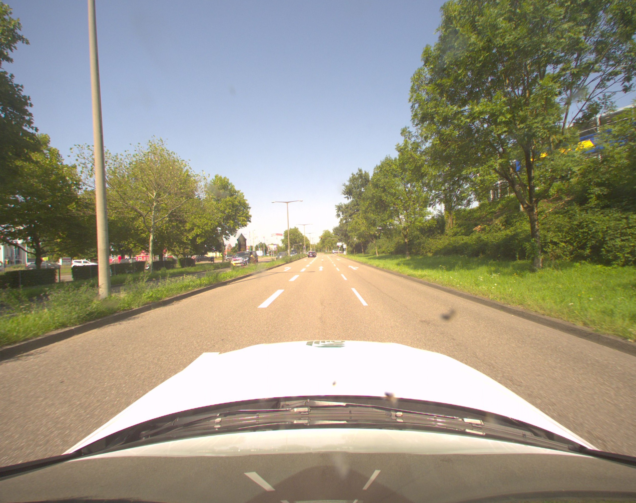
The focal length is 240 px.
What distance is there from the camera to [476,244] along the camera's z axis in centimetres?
1837

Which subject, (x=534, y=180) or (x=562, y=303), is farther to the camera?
(x=534, y=180)

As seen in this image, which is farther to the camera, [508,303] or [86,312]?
[508,303]

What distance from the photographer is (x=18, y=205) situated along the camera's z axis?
17.3 m

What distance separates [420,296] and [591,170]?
5.89 metres

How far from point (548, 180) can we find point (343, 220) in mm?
51340

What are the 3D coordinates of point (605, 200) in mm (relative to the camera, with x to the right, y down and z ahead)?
(14343, -2485, 12064)

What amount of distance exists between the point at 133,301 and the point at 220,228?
103ft

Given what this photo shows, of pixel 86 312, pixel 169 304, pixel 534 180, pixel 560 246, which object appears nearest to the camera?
pixel 86 312

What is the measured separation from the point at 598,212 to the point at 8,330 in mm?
19810

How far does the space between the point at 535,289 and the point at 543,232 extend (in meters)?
8.41

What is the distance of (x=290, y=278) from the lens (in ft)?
45.5

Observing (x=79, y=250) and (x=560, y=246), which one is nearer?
(x=560, y=246)

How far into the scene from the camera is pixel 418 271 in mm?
13248

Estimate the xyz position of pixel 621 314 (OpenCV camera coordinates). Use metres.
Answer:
(5.11, 1.09, 4.06)

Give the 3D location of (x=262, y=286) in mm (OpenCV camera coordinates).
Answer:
(-2710, 1618, 10773)

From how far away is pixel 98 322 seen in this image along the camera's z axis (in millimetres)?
5076

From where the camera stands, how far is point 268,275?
15.7 meters

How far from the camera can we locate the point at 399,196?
20954 millimetres

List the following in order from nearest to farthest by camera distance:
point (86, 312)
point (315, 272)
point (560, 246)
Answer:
point (86, 312) < point (560, 246) < point (315, 272)

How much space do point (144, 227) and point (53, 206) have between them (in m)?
7.70

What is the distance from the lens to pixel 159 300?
7039 millimetres

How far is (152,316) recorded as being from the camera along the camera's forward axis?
5.91m
